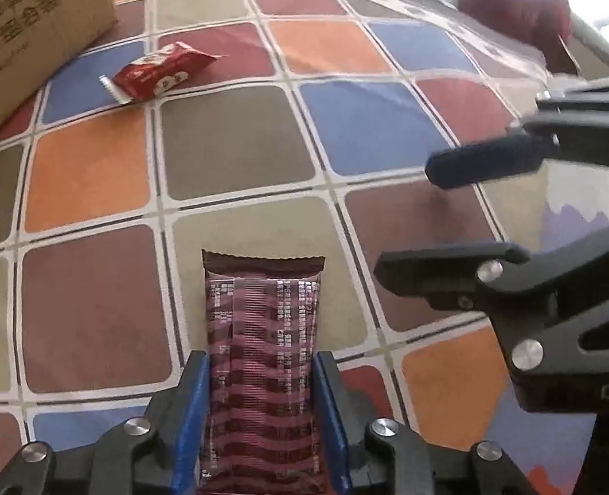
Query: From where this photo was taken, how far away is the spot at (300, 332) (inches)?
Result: 4.7 in
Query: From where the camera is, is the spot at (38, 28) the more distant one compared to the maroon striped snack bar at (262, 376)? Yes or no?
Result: yes
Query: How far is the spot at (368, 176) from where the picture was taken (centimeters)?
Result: 16.3 cm
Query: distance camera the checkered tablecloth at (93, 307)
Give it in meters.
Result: 0.122 m
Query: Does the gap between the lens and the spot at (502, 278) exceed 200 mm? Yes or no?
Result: no
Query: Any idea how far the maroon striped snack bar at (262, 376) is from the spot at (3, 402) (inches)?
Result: 4.5 in
